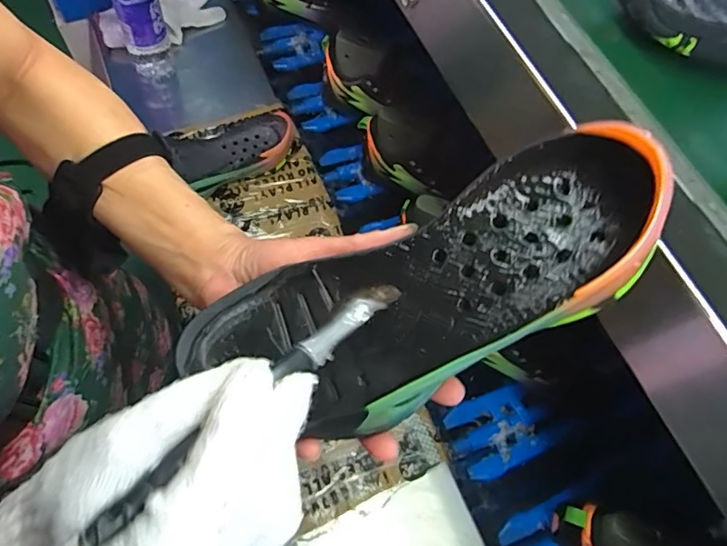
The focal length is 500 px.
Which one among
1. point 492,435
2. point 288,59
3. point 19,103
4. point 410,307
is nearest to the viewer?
point 410,307

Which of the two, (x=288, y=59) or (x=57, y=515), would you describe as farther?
(x=288, y=59)

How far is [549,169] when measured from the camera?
247 millimetres

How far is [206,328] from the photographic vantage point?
0.279m

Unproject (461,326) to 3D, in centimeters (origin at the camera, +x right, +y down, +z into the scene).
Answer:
(4.6, 2.5, 24.7)

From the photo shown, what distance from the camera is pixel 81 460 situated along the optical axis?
197 millimetres

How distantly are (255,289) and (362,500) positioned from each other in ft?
1.259

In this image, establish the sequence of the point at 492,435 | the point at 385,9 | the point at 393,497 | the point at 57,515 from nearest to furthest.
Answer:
the point at 57,515
the point at 393,497
the point at 492,435
the point at 385,9

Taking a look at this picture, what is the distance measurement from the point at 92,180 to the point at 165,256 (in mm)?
75

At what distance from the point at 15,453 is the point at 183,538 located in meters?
0.223

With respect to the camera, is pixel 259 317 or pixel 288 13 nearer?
pixel 259 317

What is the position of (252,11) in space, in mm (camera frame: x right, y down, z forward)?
(-205, -482, 911)

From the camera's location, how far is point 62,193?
32.5cm

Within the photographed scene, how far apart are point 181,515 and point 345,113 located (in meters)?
0.725

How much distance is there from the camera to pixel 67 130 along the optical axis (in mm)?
324

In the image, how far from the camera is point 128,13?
26.48 inches

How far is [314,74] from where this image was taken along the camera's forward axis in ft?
2.834

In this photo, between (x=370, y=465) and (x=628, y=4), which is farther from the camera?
(x=370, y=465)

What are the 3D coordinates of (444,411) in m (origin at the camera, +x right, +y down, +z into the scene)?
(0.099, 0.171, 0.635)

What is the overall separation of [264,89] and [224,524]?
0.736 metres

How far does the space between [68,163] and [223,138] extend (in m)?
0.397

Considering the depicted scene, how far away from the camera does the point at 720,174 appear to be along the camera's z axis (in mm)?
331

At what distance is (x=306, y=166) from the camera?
732 mm
